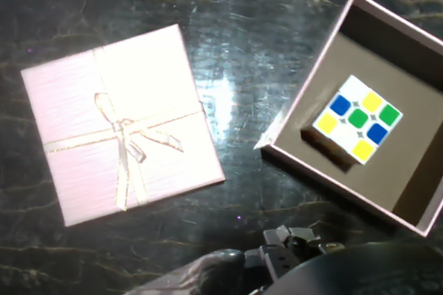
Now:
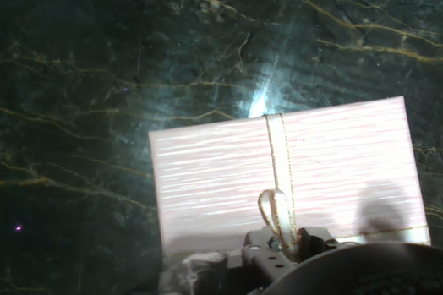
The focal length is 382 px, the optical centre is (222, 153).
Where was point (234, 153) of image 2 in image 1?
[76, 75]
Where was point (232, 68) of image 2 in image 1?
[79, 22]
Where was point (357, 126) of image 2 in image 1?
[150, 47]
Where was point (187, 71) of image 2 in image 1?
[49, 29]
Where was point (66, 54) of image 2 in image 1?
out of view
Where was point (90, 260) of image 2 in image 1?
[7, 162]
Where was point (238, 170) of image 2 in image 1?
[80, 85]
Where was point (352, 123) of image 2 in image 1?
[147, 46]
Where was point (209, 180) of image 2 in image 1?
[63, 95]
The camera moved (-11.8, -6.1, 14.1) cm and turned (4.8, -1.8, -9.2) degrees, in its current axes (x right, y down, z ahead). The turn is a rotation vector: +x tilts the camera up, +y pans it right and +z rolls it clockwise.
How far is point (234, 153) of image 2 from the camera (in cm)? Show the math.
Match in image 1: (76, 75)
Lens distortion: small
With the camera's turn undone = (76, 75) rotated by (-4.8, 1.8, 9.2) degrees = (103, 88)
Disparity in x = 103 - 234 = -131 px
Pixels from centre = 103 - 222 = -119 px
Depth = (focal length · move right - pixels from centre · move ahead) / disparity = (382 · (-11.8) - (-119) · 14.1) / (-131) = (-4507.6 - (-1677.9)) / (-131) = -2829.7 / (-131) = 21.6 cm
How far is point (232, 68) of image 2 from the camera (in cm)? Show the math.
Match in image 1: (79, 22)
Lens distortion: small
With the camera's turn undone = (79, 22) rotated by (-4.8, 1.8, 9.2) degrees = (115, 39)
Disparity in x = 115 - 232 = -117 px
Pixels from centre = 115 - 222 = -107 px
Depth = (focal length · move right - pixels from centre · move ahead) / disparity = (382 · (-11.8) - (-107) · 14.1) / (-117) = (-4507.6 - (-1508.7)) / (-117) = -2998.9 / (-117) = 25.6 cm
